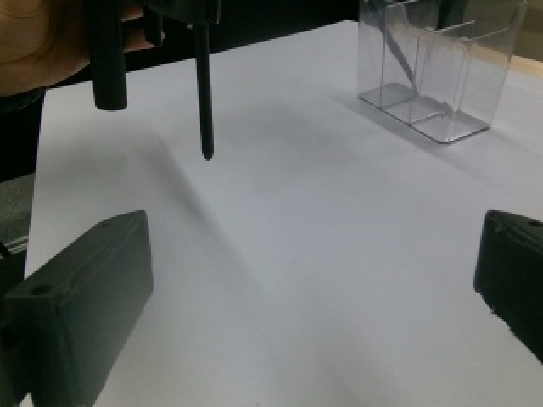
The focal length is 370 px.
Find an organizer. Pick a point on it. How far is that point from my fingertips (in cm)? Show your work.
Where the fingertips would meet: pixel (310, 224), depth ≈ 11.2 cm
Organizer: pixel (433, 63), depth ≈ 28.0 cm
Forward = object depth - fingertip depth = 28.0 - 11.2 = 16.8 cm
Right of the fingertips ≈ 10.7 cm
Down from the fingertips ≈ -11.3 cm
Distance = √(forward² + right² + down²) = √(16.8² + 10.7² + (-11.3)²) = 22.9 cm
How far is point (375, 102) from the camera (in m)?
0.363
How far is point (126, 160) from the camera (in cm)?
33.9
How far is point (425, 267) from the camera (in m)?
0.209
